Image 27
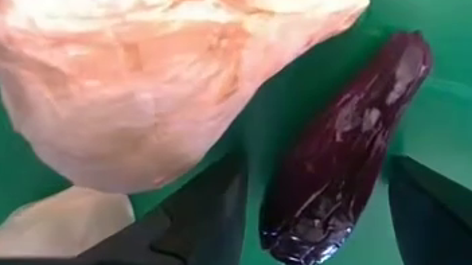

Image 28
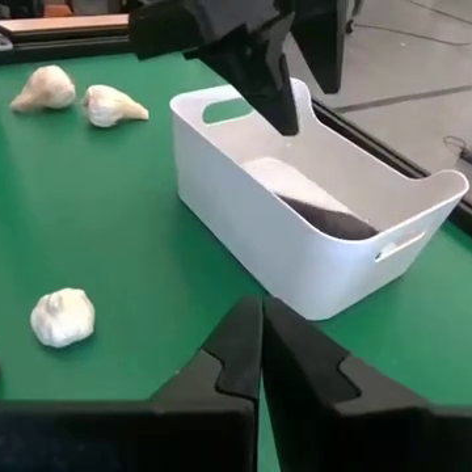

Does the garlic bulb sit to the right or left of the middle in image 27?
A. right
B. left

B. left

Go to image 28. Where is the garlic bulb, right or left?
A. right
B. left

B. left

